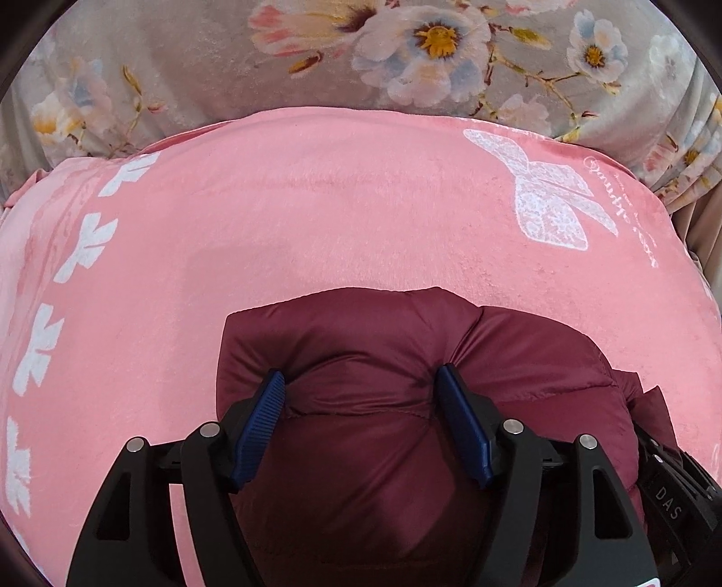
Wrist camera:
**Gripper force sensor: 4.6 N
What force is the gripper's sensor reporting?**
The gripper's force sensor reads 4.6 N.

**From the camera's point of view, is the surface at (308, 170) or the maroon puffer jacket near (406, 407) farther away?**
The surface at (308, 170).

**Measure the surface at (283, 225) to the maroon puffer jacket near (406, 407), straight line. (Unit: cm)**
19.1 cm.

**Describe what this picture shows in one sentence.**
A black gripper with blue pads is over a folded maroon puffer item lying on pink fabric with white bow prints, with a floral cloth behind it.

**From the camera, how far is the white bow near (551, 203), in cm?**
27.2 cm.

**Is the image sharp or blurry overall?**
Mostly sharp

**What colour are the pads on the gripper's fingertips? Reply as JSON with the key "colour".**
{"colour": "blue"}

